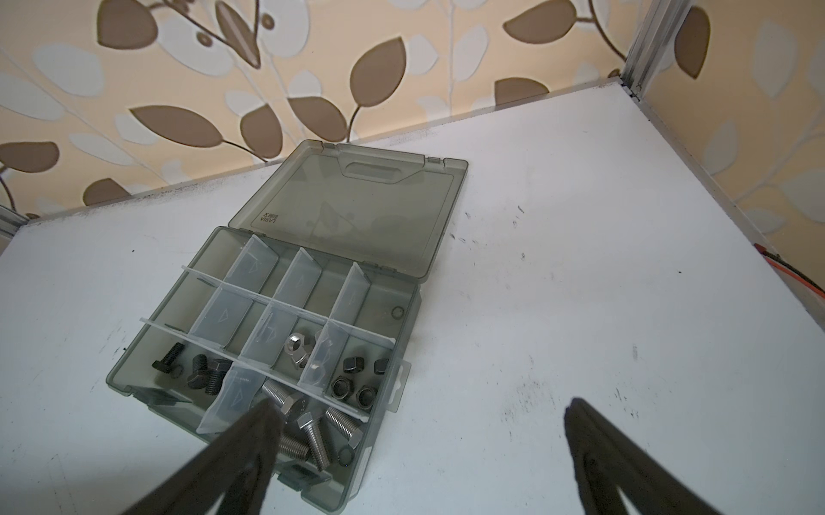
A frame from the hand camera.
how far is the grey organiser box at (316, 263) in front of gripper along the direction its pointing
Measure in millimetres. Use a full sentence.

To be level with the grey organiser box at (316, 263), the gripper must still advance 264mm.

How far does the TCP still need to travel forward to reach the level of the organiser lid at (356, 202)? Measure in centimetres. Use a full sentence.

The along-axis distance from the fingertips to the organiser lid at (356, 202) works out to 35.5cm.

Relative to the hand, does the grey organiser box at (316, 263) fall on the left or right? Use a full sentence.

The lateral correction needed for the grey organiser box at (316, 263) is to the left.

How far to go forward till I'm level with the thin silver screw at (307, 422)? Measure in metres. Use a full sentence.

Along the gripper's pointing direction, the thin silver screw at (307, 422) lies ahead of the fingertips by 0.119m.

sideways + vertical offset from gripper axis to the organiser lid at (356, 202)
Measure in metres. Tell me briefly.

Move the gripper 0.093m to the left and 0.048m down.

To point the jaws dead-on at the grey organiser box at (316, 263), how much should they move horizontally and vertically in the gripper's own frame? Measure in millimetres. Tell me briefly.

Shift 133mm to the left and 95mm down.

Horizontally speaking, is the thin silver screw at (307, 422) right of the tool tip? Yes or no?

No

